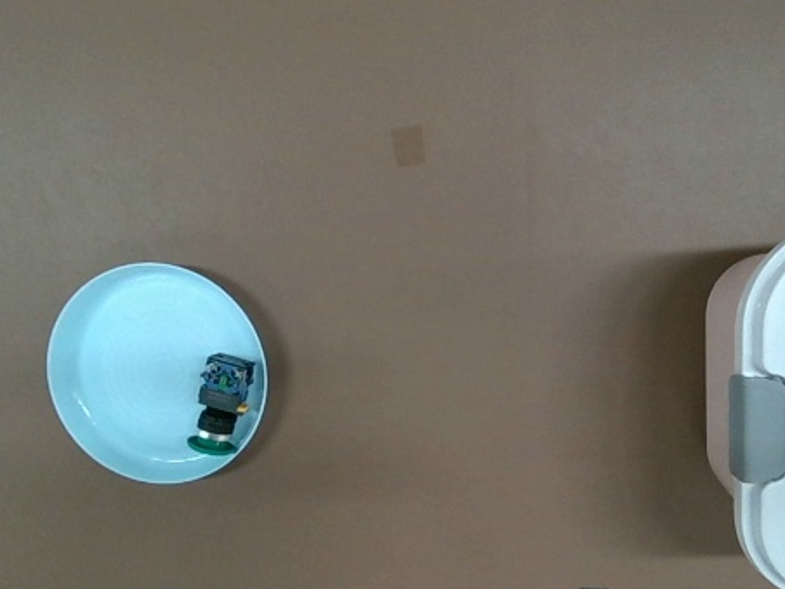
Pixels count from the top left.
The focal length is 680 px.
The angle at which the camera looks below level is 83 degrees.
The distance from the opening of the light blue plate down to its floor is 0.6 inches.
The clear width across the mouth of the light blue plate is 6.9 inches.
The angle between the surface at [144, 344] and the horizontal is 2 degrees.
